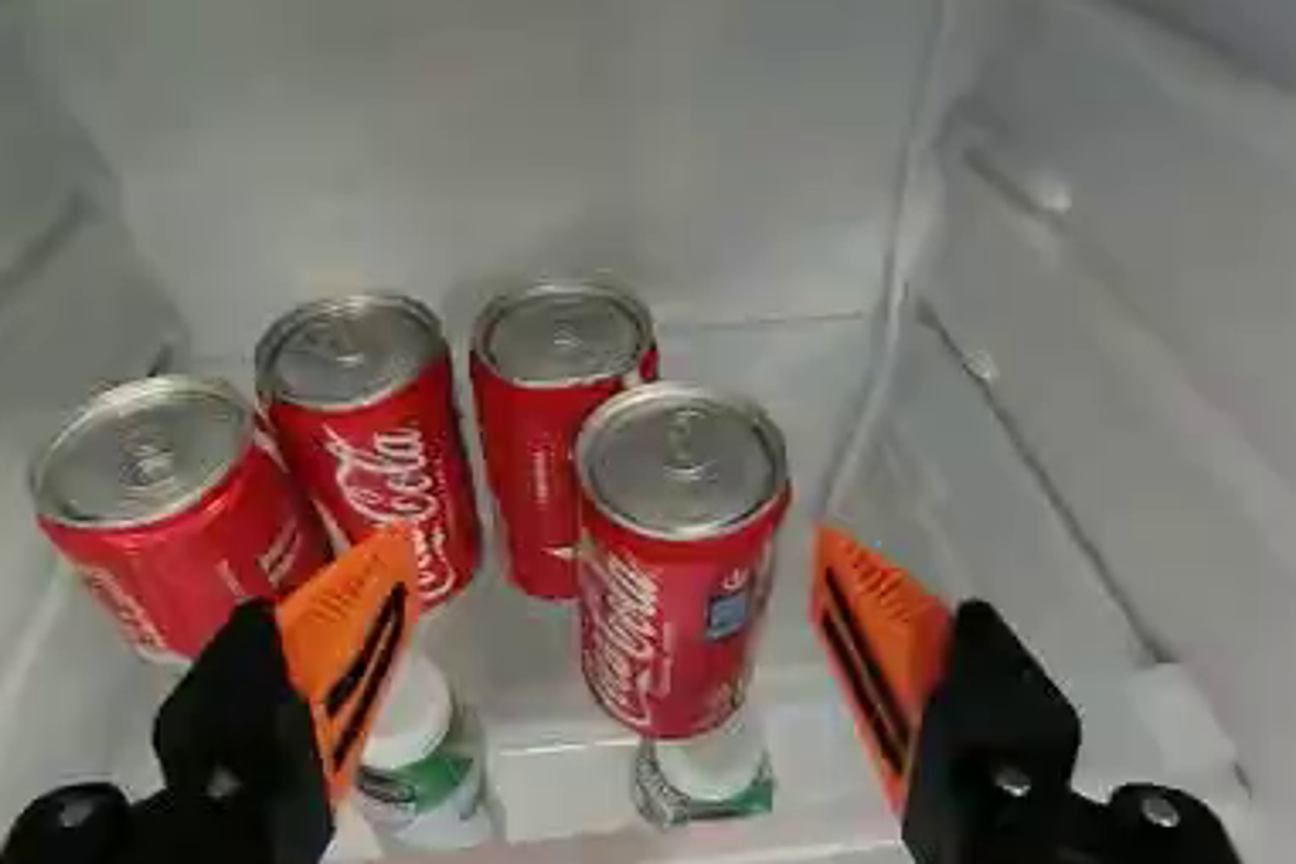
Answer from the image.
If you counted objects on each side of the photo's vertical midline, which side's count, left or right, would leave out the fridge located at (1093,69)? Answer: left
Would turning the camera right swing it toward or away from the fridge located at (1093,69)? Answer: toward
